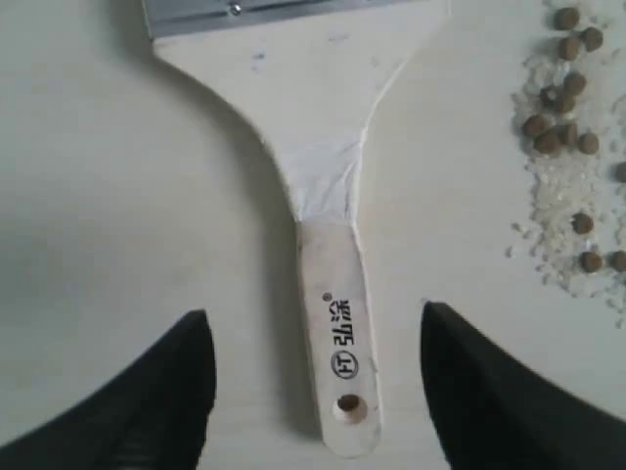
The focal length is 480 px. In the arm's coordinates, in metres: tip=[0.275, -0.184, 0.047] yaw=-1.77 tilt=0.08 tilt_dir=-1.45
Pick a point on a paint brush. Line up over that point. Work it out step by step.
Paint brush: at (329, 196)
Spot straight below the gripper: (305, 254)
Offset right in the picture ≈ 0.009 m
Offset up in the picture ≈ 0.020 m
Picture right, in the arm's axes = (cos(yaw), sin(yaw)) = (cos(-1.77), sin(-1.77)) = (-0.198, -0.980)
Picture up, in the arm's axes = (-sin(yaw), cos(yaw)) = (0.980, -0.198)
Move = offset right × picture right + offset up × picture up = 0.009 × (-0.198, -0.980) + 0.020 × (0.980, -0.198) = (0.018, -0.013) m
New position = tip + move = (0.275, -0.184) + (0.018, -0.013) = (0.293, -0.197) m
Distance to move = √(0.018² + (-0.013)²) = 0.022 m
Lined up already (within 0.02 m)? 0.022 ≥ 0.02, so no
